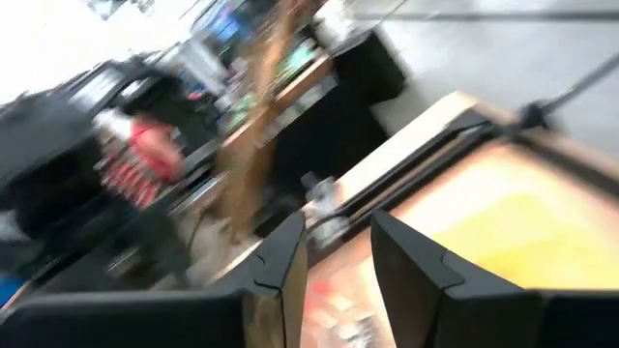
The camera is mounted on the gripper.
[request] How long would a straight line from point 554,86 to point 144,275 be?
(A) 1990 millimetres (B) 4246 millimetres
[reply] A
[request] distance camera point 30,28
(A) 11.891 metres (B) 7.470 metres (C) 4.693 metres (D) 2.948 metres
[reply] D
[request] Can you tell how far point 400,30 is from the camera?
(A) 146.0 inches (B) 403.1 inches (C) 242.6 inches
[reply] A
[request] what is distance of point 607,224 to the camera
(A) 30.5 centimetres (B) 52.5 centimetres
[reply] A
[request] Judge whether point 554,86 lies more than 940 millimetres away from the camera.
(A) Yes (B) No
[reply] A
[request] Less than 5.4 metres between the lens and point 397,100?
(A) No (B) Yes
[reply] B
